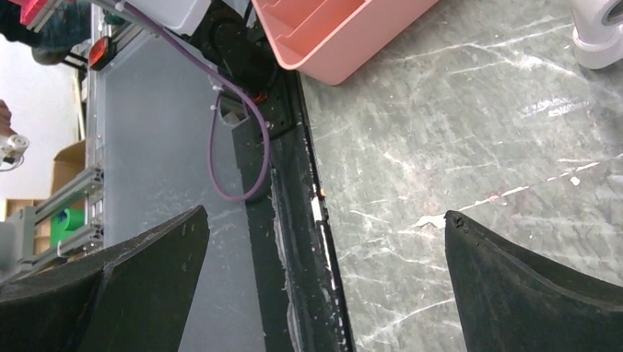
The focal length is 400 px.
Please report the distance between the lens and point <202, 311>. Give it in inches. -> Point <202, 311> sits about 22.9 inches away.
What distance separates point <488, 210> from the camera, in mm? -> Depth: 368 millimetres.
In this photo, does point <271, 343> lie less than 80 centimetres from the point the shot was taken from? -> Yes
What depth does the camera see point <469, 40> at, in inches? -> Around 16.1 inches.
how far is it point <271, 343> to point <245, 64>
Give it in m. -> It comes to 0.347 metres.
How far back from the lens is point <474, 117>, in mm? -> 392 millimetres, roughly.
